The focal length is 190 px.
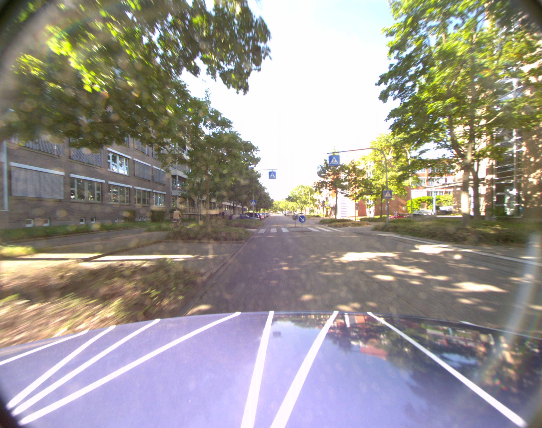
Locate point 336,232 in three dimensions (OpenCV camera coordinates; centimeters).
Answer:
(494, 122, 1461)

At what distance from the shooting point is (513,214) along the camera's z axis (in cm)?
1437

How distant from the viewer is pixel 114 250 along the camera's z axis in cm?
782

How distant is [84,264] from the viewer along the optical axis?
5.99 m

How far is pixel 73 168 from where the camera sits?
1668 centimetres

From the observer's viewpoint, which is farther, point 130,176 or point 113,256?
point 130,176

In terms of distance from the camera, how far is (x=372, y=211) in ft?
159

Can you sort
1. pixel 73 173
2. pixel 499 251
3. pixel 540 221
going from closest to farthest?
pixel 499 251 < pixel 540 221 < pixel 73 173

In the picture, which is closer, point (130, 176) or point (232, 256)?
point (232, 256)

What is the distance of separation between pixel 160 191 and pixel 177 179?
437 cm

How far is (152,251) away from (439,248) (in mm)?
11723

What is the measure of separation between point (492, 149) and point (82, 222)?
33.8 m

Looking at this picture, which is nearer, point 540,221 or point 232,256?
point 232,256

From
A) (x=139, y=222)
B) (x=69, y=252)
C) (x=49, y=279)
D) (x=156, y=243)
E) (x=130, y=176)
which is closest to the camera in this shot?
(x=49, y=279)

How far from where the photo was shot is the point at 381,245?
909 centimetres

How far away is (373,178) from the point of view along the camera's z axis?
24.4 meters

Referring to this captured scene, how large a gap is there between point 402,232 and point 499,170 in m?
12.0

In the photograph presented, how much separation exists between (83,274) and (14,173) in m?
16.7

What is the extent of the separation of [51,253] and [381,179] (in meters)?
27.5

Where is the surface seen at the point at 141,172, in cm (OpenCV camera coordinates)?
(-1736, -570, 2521)

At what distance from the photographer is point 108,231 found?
44.1 feet

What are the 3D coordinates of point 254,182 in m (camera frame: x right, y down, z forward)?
(-1.77, -3.38, 19.03)

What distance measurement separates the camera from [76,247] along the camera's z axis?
8309mm
